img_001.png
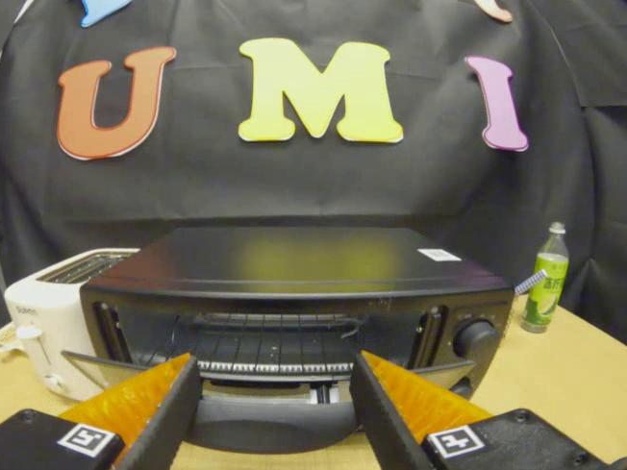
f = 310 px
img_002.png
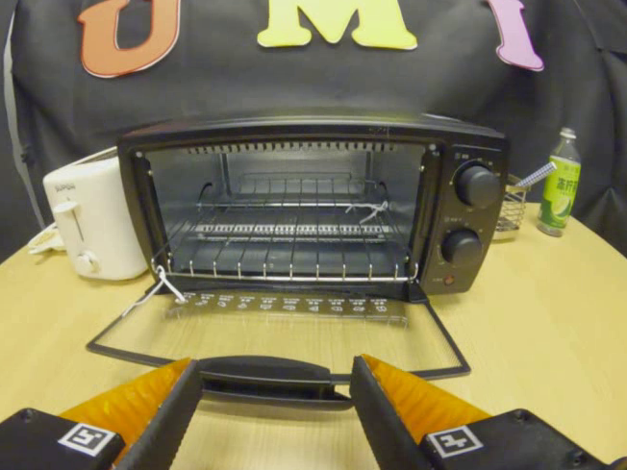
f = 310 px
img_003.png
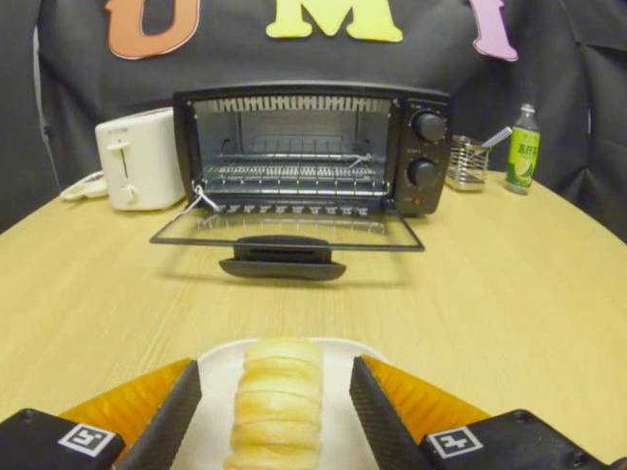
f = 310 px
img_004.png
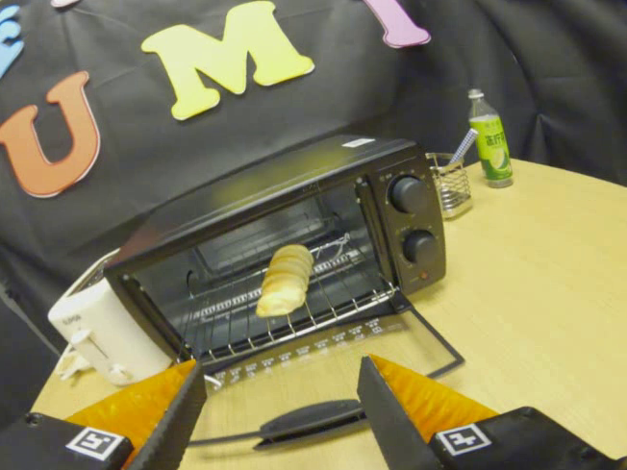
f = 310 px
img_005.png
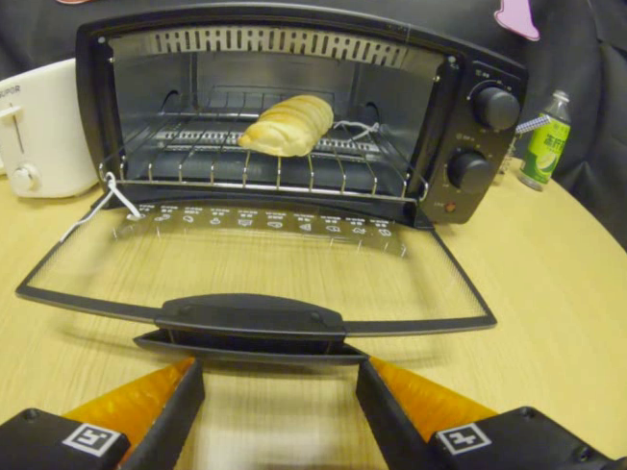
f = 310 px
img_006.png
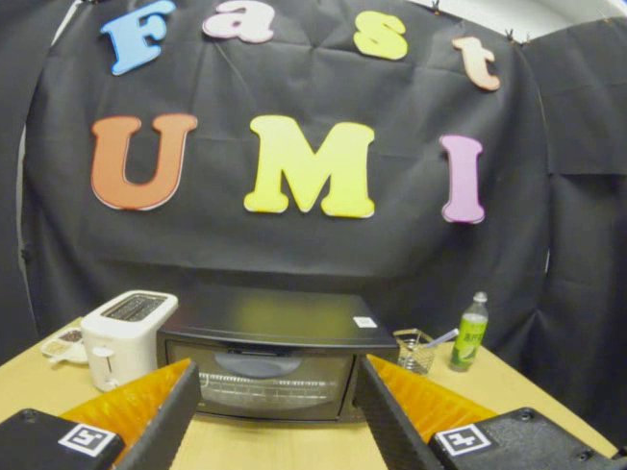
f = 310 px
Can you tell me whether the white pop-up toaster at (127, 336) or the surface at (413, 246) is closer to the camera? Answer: white pop-up toaster at (127, 336)
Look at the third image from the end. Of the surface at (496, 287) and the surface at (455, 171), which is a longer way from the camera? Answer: surface at (455, 171)
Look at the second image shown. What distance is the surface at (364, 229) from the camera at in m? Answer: 0.367
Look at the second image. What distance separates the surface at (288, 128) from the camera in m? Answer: 0.211
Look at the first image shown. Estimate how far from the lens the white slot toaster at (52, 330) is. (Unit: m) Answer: 0.190
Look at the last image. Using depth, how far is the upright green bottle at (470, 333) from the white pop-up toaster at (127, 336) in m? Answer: 0.653
